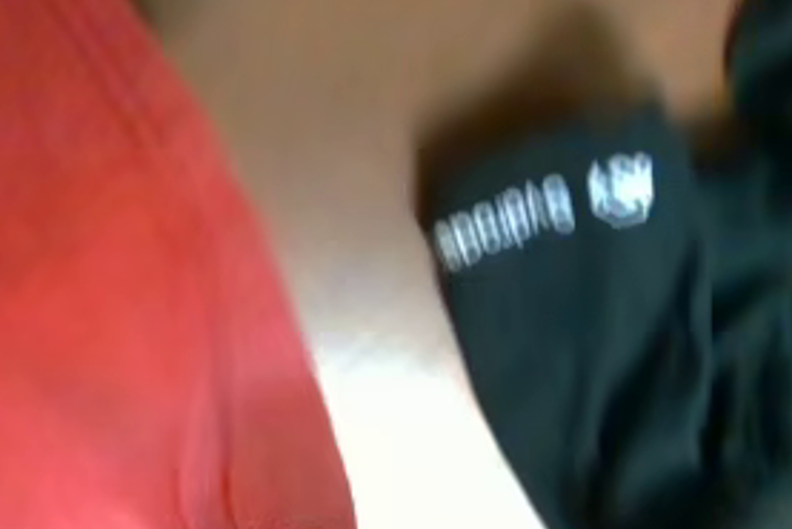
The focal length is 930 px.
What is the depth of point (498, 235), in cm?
29.2
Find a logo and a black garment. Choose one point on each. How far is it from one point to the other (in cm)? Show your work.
Logo: pixel (621, 187), depth ≈ 28.2 cm
Black garment: pixel (736, 353), depth ≈ 31.5 cm
Gap in the image plane ≈ 7.2 cm
Depth gap = 31.5 - 28.2 = 3.3 cm
Straight-line distance = √(gap in the image plane² + depth gap²) = √(7.2² + 3.3²) = 7.9 cm
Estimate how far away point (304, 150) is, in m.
0.288
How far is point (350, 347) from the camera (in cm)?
31.2
